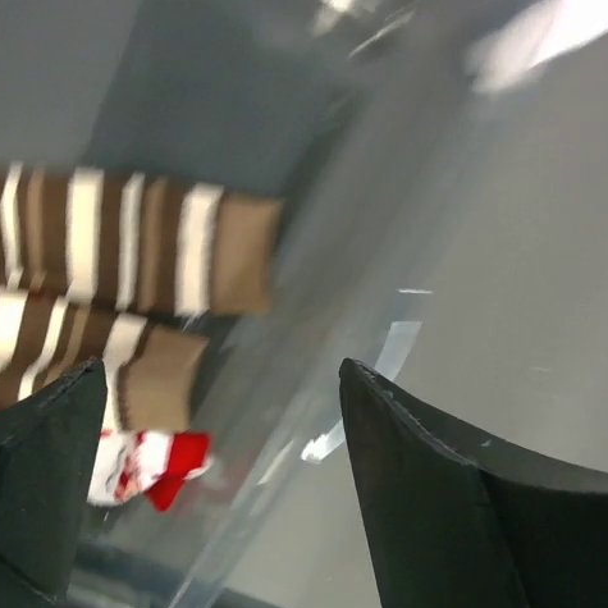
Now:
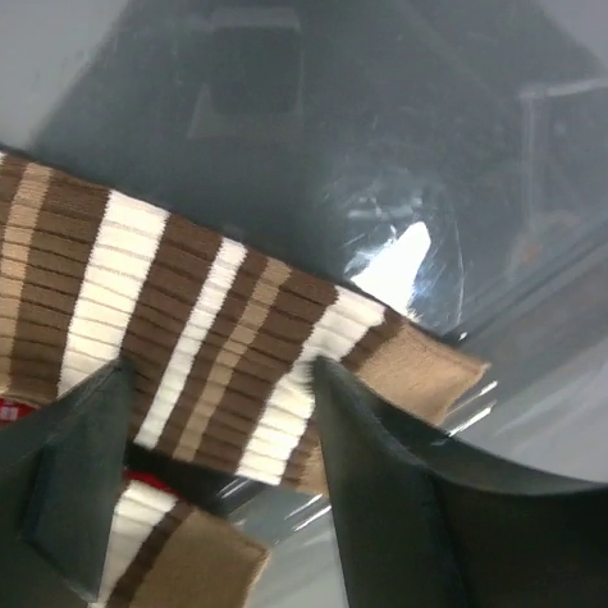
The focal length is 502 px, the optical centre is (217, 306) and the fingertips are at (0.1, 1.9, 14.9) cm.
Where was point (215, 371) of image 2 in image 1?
[148, 254]
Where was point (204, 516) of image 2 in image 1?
[162, 327]
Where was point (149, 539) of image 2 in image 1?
[136, 343]
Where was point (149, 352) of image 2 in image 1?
[111, 251]
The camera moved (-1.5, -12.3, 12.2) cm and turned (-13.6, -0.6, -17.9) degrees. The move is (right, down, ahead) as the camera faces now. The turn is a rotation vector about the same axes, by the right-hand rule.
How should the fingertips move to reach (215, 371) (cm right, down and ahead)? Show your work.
Same point in image 1: (148, 254)
Lens distortion: small
With the camera's turn undone = (148, 254) rotated by (13.6, 0.6, 17.9) degrees = (189, 111)
Parallax in y = 111 - 371 = -260 px
Pixels from centre = 111 - 306 = -195 px
Depth = (focal length * move down - pixels from centre * move ahead) / parallax = (502 * (-12.3) - (-195) * 12.2) / (-260) = (-6174.6 - (-2379)) / (-260) = -3795.6 / (-260) = 14.6 cm
Right of the camera = (x - centre x) * depth / focal length = (215 - 217) * 14.6 / 502 = -0.1 cm
Down from the camera = (y - centre y) * depth / focal length = (371 - 306) * 14.6 / 502 = 1.9 cm
Offset = (right, down, depth) - fingertips = (-0.1, 1.9, 14.6) - (0.1, 1.9, 14.9) = (-0.2, 0.0, -0.3) cm
Would closing now pinch that exact spot? yes
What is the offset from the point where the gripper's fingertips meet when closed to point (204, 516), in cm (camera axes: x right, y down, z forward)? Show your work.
Same point in image 1: (162, 327)
Lens distortion: small
With the camera's turn undone = (162, 327) rotated by (13.6, 0.6, 17.9) degrees = (181, 191)
Parallax in y = 191 - 516 = -325 px
Pixels from centre = 191 - 306 = -115 px
Depth = (focal length * move down - pixels from centre * move ahead) / parallax = (502 * (-12.3) - (-115) * 12.2) / (-325) = (-6174.6 - (-1403)) / (-325) = -4771.6 / (-325) = 14.7 cm
Right of the camera = (x - centre x) * depth / focal length = (204 - 217) * 14.7 / 502 = -0.4 cm
Down from the camera = (y - centre y) * depth / focal length = (516 - 306) * 14.7 / 502 = 6.1 cm
Offset = (right, down, depth) - fingertips = (-0.4, 6.1, 14.7) - (0.1, 1.9, 14.9) = (-0.5, 4.2, -0.2) cm
Would closing now pinch that exact spot? no
